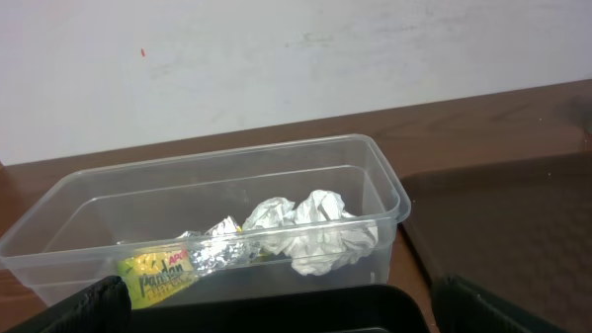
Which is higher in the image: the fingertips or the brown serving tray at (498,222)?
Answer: the brown serving tray at (498,222)
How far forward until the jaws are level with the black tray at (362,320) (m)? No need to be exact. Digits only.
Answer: 0.10
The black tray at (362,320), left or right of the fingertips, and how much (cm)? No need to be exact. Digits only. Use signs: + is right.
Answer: 7
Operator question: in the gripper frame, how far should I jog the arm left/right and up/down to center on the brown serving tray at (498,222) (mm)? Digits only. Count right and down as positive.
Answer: 225, 111
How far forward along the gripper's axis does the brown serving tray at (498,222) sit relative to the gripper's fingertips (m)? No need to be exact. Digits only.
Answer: 0.20
